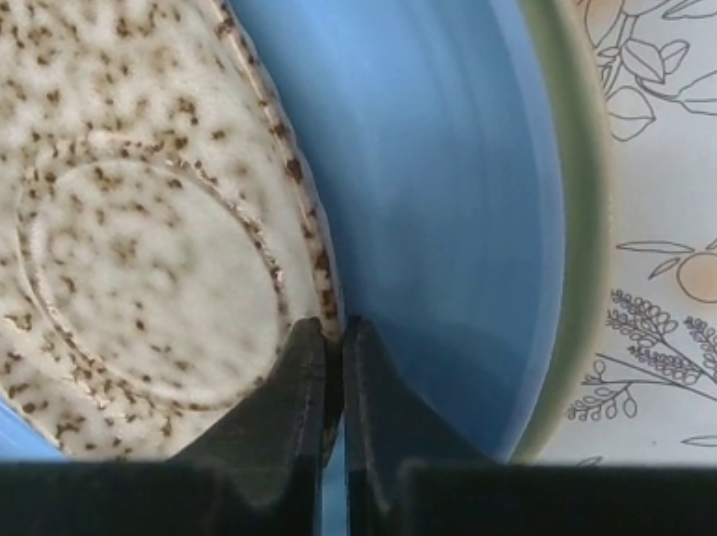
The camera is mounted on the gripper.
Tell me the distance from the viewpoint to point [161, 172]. The camera is separated from point [161, 172] by 148 millimetres.
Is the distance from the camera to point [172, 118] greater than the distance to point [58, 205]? nope
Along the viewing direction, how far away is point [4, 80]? Along the camera's viewing axis, point [4, 80] is 153 millimetres out.
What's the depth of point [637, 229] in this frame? The range from the camera to point [637, 229] is 140 millimetres.
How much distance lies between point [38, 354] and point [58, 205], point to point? Measured point to point, point [38, 354] and point [58, 205] are 42 millimetres apart.
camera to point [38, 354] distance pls The z-distance from the camera to point [38, 354] is 182 millimetres.
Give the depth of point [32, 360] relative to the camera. The depth of point [32, 360] is 182 millimetres.
